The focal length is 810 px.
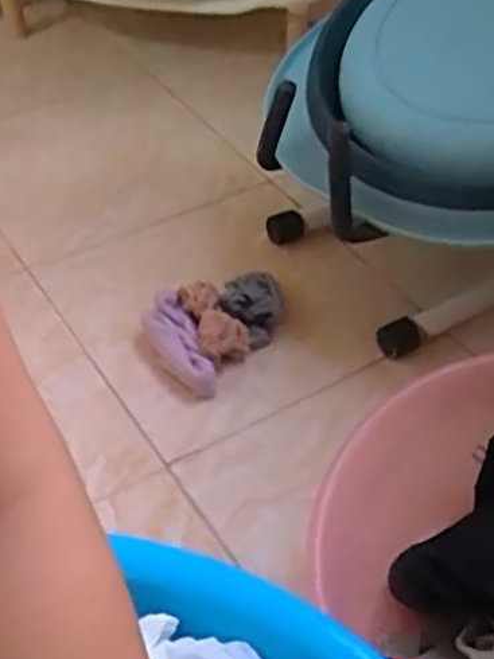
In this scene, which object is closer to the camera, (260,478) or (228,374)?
(260,478)

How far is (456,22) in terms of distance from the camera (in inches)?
34.82

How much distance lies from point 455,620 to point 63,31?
1035mm

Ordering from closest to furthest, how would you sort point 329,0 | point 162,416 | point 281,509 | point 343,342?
1. point 281,509
2. point 162,416
3. point 343,342
4. point 329,0

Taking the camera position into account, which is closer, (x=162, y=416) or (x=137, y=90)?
(x=162, y=416)

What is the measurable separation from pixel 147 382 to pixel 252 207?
27.0 cm

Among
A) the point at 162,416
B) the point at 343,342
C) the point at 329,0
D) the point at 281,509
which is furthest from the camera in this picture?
the point at 329,0

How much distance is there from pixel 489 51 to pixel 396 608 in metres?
0.606

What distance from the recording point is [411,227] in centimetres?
64.9

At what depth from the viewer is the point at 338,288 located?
2.677 feet

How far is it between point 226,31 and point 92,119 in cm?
22.5

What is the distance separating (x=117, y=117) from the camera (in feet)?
3.603

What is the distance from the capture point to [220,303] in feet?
2.438

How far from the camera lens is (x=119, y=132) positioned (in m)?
1.075

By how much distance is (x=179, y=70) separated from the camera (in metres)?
1.152

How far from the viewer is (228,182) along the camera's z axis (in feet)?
3.082

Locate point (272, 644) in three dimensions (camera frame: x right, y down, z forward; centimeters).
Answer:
(1.2, 15.0, 37.8)

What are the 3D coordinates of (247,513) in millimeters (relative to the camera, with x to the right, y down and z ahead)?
(0, 143, 623)

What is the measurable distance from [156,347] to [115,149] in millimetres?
408

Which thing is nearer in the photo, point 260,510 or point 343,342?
point 260,510

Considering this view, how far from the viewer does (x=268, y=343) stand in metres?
0.752

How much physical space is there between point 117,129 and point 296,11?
0.279m

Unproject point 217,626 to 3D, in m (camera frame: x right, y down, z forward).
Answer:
(-0.014, 0.144, 0.387)
